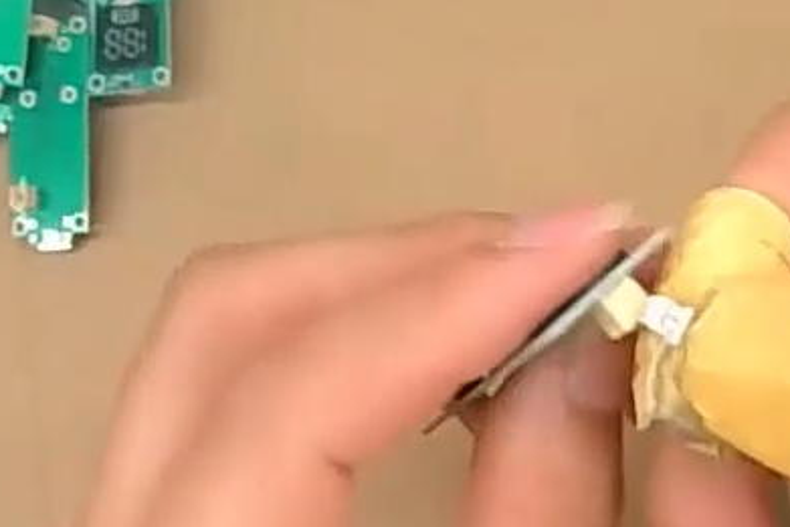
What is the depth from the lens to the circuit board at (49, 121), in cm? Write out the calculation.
Opposite edges: (61, 24), (59, 252)
True size across the view ≈ 5.0 cm
Size in pixels = √((61 − 59)² + (252 − 24)²) = 228 px
Focal length ≈ 1200 px
Distance from the camera = focal length × true size / size in pixels = 1200 × 5.0 / 228 = 26.3 cm
